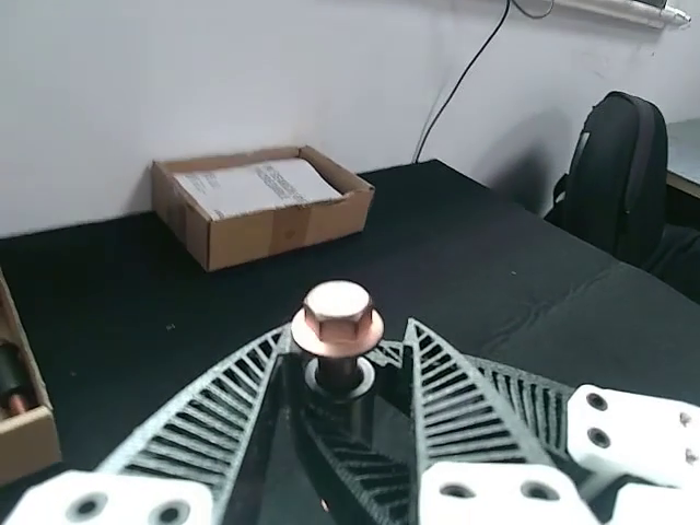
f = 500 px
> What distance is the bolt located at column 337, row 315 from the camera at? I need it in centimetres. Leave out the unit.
11.0
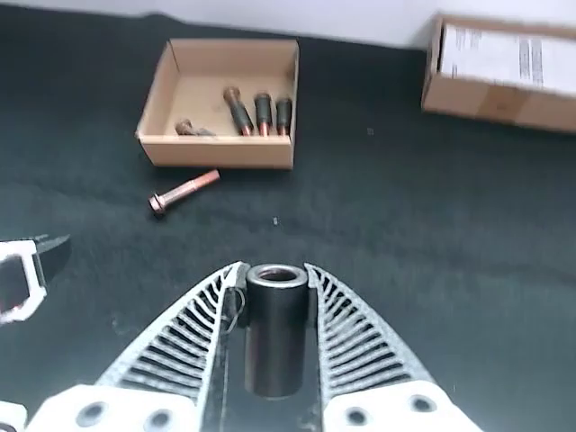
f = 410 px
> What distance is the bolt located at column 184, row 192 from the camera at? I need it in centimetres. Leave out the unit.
42.1
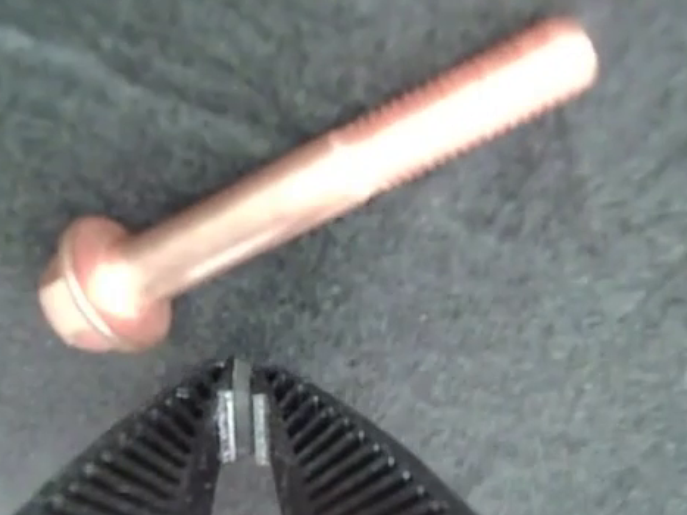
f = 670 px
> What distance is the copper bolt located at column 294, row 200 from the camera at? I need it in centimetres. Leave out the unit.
12.9
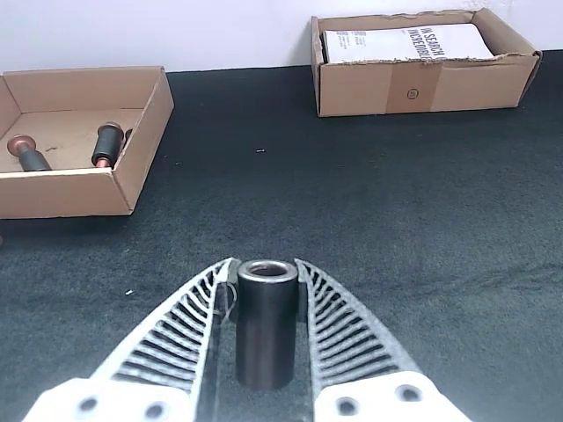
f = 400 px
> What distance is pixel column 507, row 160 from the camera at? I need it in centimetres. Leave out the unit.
32.0
